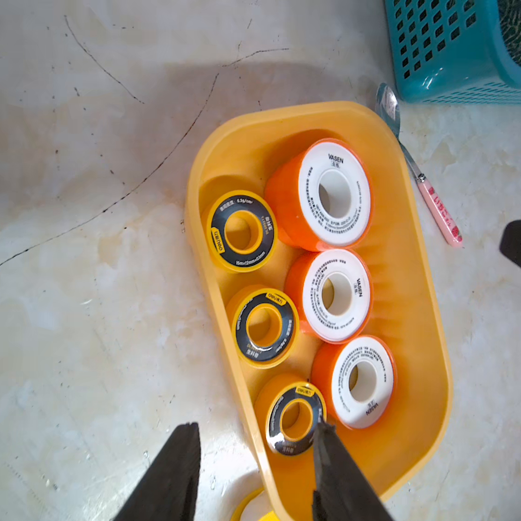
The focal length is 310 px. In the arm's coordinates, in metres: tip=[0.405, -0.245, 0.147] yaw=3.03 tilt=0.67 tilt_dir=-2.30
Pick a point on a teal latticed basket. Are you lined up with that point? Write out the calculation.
Teal latticed basket: pixel (454, 64)
Going straight down, the gripper lands at: (170, 359)
Offset right in the picture ≈ 0.209 m
Offset up in the picture ≈ 0.213 m
Picture right, in the arm's axes = (cos(yaw), sin(yaw)) = (cos(3.03), sin(3.03)) = (-0.994, 0.111)
Picture up, in the arm's axes = (-sin(yaw), cos(yaw)) = (-0.111, -0.994)
Move = offset right × picture right + offset up × picture up = 0.209 × (-0.994, 0.111) + 0.213 × (-0.111, -0.994) = (-0.231, -0.189) m
Target = tip + move = (0.405, -0.245) + (-0.231, -0.189) = (0.174, -0.434) m
Distance to move = √((-0.231)² + (-0.189)²) = 0.298 m
Lined up (within 0.02 m)? 0.298 ≥ 0.02, so no
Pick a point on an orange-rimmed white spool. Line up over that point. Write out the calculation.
Orange-rimmed white spool: pixel (315, 205)
Going straight down, the gripper lands at: (170, 359)
Offset right in the picture ≈ 0.081 m
Offset up in the picture ≈ 0.095 m
Picture right, in the arm's axes = (cos(yaw), sin(yaw)) = (cos(3.03), sin(3.03)) = (-0.994, 0.111)
Picture up, in the arm's axes = (-sin(yaw), cos(yaw)) = (-0.111, -0.994)
Move = offset right × picture right + offset up × picture up = 0.081 × (-0.994, 0.111) + 0.095 × (-0.111, -0.994) = (-0.091, -0.085) m
Target = tip + move = (0.405, -0.245) + (-0.091, -0.085) = (0.314, -0.330) m
Distance to move = √((-0.091)² + (-0.085)²) = 0.125 m
Lined up to begin with (within 0.02 m)? 0.125 ≥ 0.02, so no
